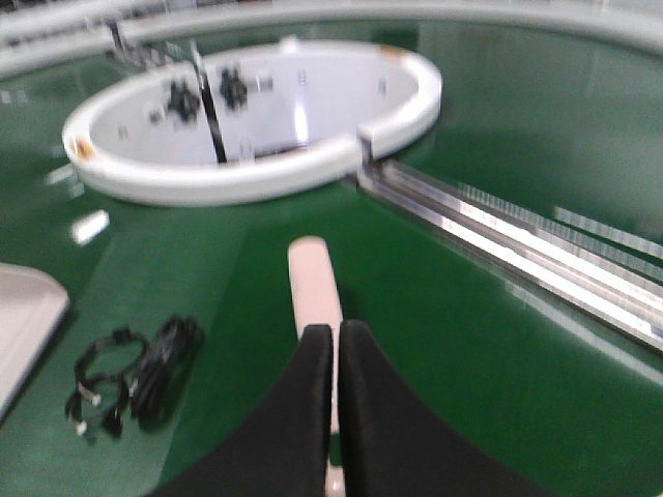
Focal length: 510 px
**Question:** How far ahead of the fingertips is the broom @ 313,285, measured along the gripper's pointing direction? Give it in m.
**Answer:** about 0.287 m

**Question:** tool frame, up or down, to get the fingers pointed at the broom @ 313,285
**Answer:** down

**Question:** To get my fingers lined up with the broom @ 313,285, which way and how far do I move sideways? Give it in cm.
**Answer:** left 1.4 cm

